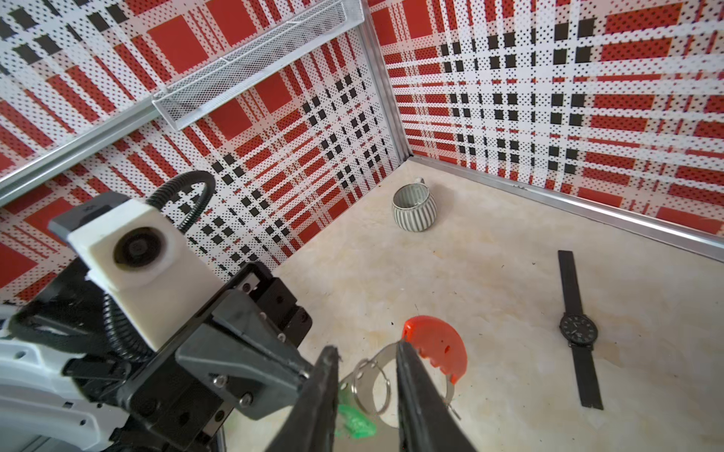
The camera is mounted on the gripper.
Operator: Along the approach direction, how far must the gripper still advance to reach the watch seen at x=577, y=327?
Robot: Ignoring sideways offset, the watch seen at x=577, y=327 is ahead of the fingertips along the approach axis by 0.192 metres.
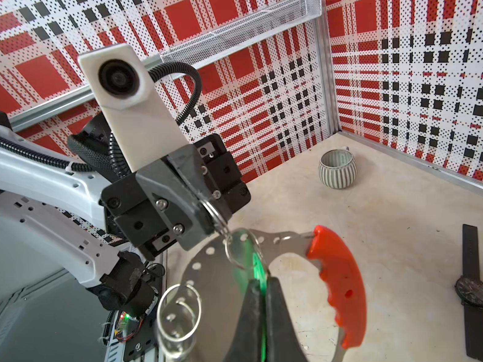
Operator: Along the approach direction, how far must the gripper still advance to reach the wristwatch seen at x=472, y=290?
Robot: Ignoring sideways offset, the wristwatch seen at x=472, y=290 is ahead of the fingertips along the approach axis by 0.152 metres.
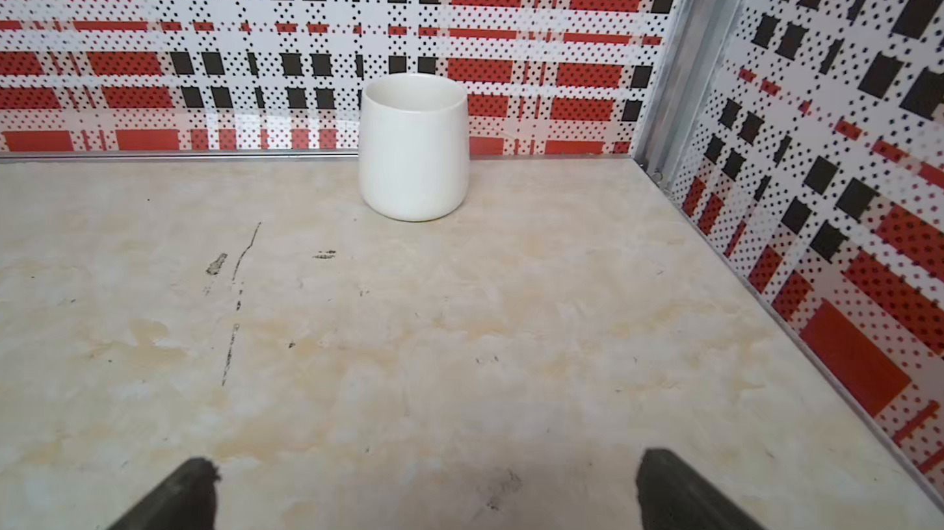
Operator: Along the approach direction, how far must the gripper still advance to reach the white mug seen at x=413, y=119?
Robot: Ignoring sideways offset, the white mug seen at x=413, y=119 is ahead of the fingertips along the approach axis by 0.250 metres.
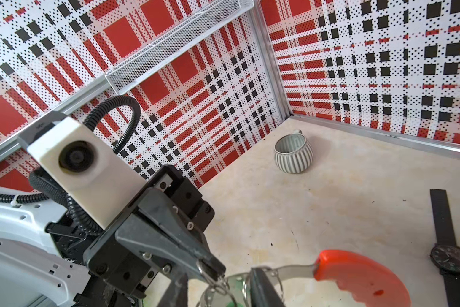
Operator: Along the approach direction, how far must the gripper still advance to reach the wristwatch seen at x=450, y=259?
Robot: Ignoring sideways offset, the wristwatch seen at x=450, y=259 is ahead of the fingertips along the approach axis by 0.147 metres.
